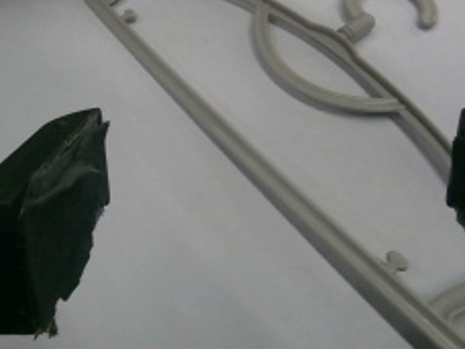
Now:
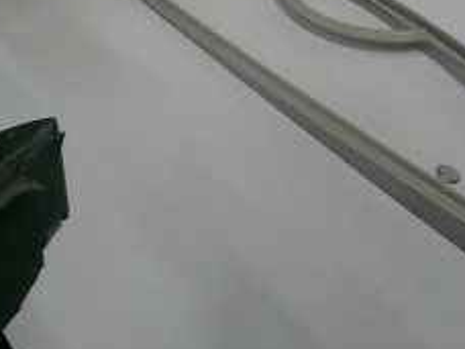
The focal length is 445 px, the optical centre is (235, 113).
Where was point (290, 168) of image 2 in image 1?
[248, 240]
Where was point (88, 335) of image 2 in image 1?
out of view
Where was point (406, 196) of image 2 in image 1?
[356, 279]
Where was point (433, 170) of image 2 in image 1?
[383, 255]
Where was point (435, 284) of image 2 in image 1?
out of view
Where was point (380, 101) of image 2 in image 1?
[343, 173]
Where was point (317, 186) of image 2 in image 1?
[271, 261]
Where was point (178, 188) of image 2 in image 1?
[140, 255]
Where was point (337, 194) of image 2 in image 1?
[290, 272]
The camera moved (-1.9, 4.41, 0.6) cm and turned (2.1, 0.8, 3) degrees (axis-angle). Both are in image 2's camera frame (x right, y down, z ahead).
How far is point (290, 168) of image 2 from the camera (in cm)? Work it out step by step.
Match in image 1: (248, 240)
Lens distortion: small
With the camera's turn undone = (248, 240) rotated by (-2.1, -0.8, -3) degrees = (249, 257)
Disparity in y = 257 − 168 = 89 px
Pixels from centre = 257 − 113 = 144 px
Depth = (focal length × move down − pixels from centre × move ahead) / disparity = (445 × 4.41 − 144 × 0.6) / 89 = (1962.45 − 86.4) / 89 = 1876.05 / 89 = 21.1 cm
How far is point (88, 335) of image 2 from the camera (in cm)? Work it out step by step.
Match in image 1: out of view, so can't triangulate
Depth ≈ 16.8 cm
